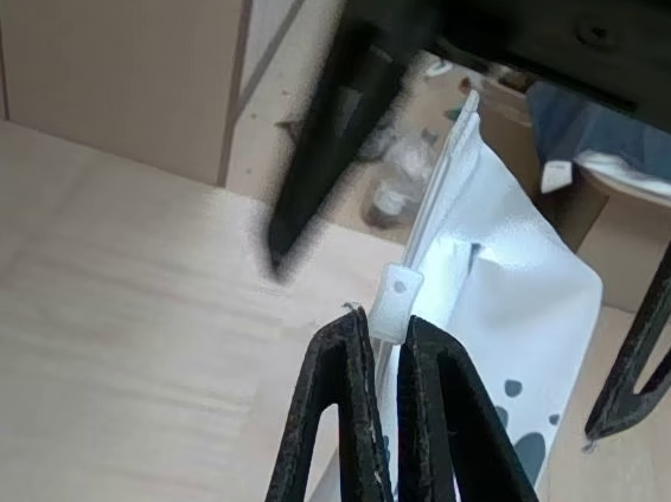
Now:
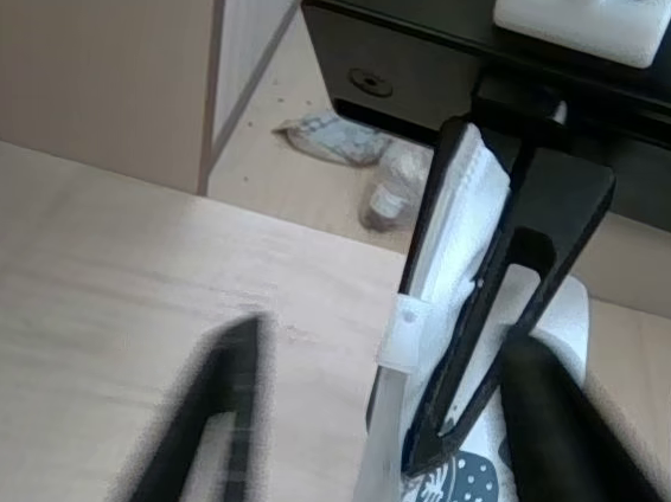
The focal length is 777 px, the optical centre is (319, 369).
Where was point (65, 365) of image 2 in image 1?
[83, 356]
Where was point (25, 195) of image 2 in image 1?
[41, 181]
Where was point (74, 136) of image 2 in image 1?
[92, 122]
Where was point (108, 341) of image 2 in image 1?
[126, 333]
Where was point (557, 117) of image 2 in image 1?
moved
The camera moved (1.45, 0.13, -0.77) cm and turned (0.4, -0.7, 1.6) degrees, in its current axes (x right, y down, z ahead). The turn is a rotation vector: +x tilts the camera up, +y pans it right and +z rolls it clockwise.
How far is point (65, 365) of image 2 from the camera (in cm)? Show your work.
In image 1: (83, 356)
Lens distortion: small
With the camera's turn undone = (83, 356) rotated by (-0.4, 0.7, -1.6) degrees = (93, 368)
Disparity in x = 93 - 65 = 28 px
Pixels from centre = 93 - 319 = -226 px
Depth = (focal length * move right - pixels from centre * move ahead) / disparity = (777 * 1.45 - (-226) * (-0.77)) / 28 = (1126.65 - 174.02) / 28 = 952.63 / 28 = 34.0 cm
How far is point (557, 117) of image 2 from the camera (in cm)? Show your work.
In image 1: it moved, so can't triangulate
Depth by eye ~ 17.5 cm
